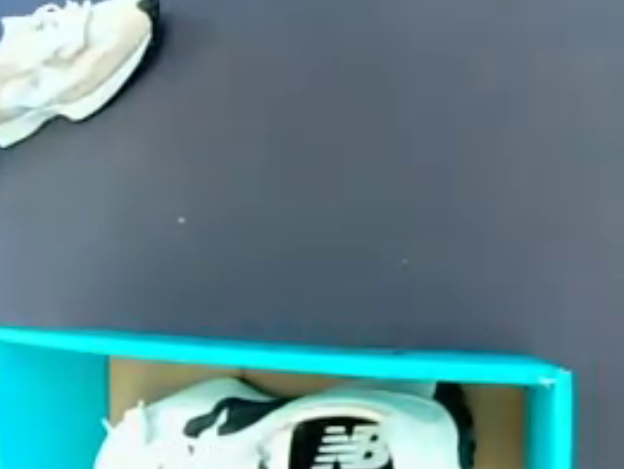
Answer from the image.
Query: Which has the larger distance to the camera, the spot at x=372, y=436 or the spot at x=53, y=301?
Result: the spot at x=53, y=301
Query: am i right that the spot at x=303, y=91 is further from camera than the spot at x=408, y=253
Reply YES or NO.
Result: YES
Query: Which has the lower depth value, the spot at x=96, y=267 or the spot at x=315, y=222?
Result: the spot at x=315, y=222
